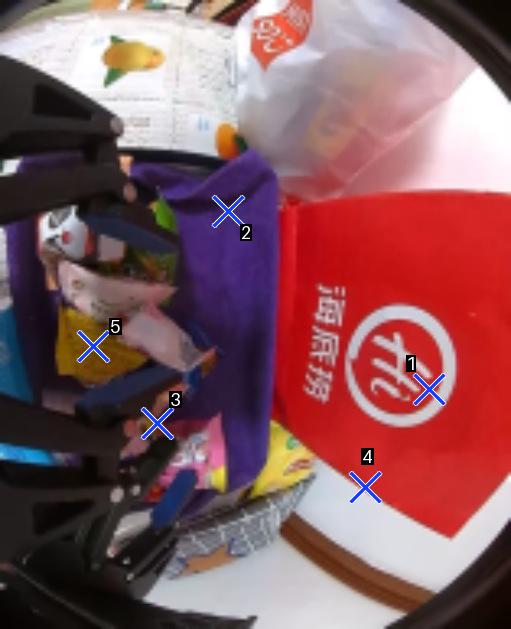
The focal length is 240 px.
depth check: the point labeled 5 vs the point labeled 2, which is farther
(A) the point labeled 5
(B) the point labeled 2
(B)
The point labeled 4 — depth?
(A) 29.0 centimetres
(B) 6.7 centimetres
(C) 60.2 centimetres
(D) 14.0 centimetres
(D)
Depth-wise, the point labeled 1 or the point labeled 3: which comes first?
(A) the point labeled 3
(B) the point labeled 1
(B)
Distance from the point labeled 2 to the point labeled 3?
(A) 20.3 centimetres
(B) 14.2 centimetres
(A)
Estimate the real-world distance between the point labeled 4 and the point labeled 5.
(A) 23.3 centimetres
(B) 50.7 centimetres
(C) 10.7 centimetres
(A)
